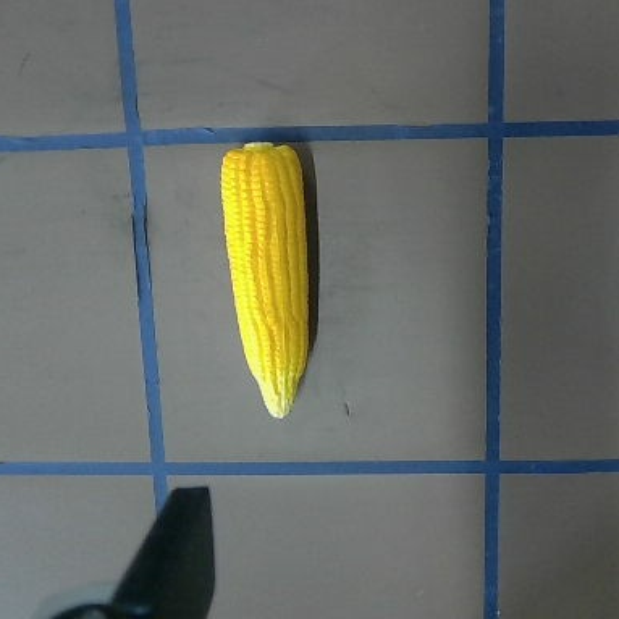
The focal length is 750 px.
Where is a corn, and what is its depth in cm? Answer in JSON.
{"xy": [262, 181], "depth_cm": 45.6}
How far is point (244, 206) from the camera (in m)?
0.459
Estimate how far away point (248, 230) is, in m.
0.462
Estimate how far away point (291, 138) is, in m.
0.496
